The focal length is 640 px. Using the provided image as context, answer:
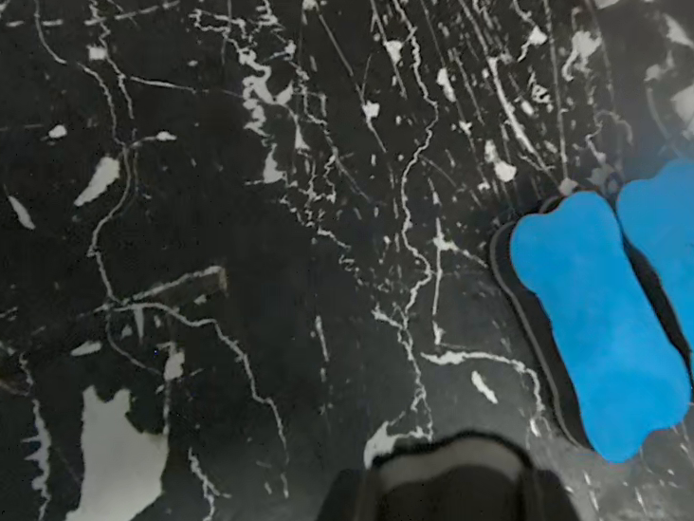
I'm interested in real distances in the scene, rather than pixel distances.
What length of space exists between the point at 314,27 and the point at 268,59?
0.058ft

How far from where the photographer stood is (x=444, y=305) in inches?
7.86

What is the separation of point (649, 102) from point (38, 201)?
19.8 cm

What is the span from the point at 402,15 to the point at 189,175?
0.273ft

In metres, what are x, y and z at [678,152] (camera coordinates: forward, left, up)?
(0.213, -0.120, 0.036)

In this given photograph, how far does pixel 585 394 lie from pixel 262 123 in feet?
0.400

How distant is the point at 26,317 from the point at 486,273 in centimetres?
12.8

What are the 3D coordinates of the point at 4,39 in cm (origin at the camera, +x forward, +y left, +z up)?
(19.2, 9.6, 6.0)

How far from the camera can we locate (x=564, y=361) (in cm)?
18.3

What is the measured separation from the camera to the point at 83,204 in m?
0.192

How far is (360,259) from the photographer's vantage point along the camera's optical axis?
0.198 meters

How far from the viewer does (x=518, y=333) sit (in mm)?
202

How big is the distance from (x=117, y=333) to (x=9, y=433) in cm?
3.2

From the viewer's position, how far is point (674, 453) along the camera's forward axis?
0.671ft

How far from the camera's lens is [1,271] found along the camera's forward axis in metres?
0.189

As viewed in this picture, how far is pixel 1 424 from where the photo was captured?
0.613 ft

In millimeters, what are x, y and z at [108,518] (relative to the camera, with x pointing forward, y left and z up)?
(188, 58, -59)

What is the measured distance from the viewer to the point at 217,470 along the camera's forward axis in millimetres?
190
